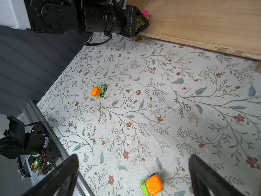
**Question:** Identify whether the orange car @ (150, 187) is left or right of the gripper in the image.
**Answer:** Right, no doubt.

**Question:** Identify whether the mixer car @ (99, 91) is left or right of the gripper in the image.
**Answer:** Left, no doubt.

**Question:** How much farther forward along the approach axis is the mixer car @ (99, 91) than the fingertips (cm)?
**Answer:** The mixer car @ (99, 91) is 29.0 cm ahead.

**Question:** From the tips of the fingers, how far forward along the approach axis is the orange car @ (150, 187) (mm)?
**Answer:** About 53 mm along the axis.

